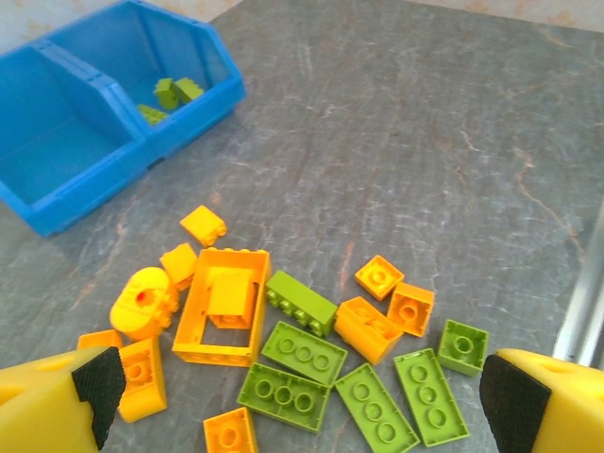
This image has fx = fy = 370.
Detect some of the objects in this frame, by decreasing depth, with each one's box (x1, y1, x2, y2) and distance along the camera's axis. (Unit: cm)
- blue plastic bin: [0, 0, 245, 236]; 54.0 cm
- green toy brick: [154, 78, 179, 109]; 52.9 cm
- green toy brick: [175, 77, 204, 104]; 52.0 cm
- orange toy brick: [180, 205, 227, 247]; 39.5 cm
- orange rounded toy block: [159, 243, 197, 291]; 36.7 cm
- orange rectangular toy frame: [173, 248, 271, 366]; 35.6 cm
- orange toy brick: [355, 255, 404, 301]; 34.2 cm
- orange rounded toy block: [109, 267, 178, 341]; 32.4 cm
- orange toy brick: [208, 273, 254, 329]; 32.0 cm
- orange toy brick: [76, 329, 123, 350]; 31.8 cm
- green toy brick: [266, 271, 337, 336]; 30.5 cm
- orange toy brick: [387, 282, 434, 337]; 30.4 cm
- green toy brick: [261, 321, 347, 387]; 30.0 cm
- green toy brick: [438, 320, 489, 377]; 29.2 cm
- orange toy brick: [334, 297, 403, 365]; 29.0 cm
- orange toy brick: [118, 337, 167, 423]; 28.8 cm
- green toy brick: [237, 362, 330, 433]; 28.2 cm
- green toy brick: [394, 348, 470, 446]; 26.8 cm
- orange toy brick: [203, 408, 259, 453]; 26.8 cm
- green toy brick: [335, 363, 420, 453]; 26.7 cm

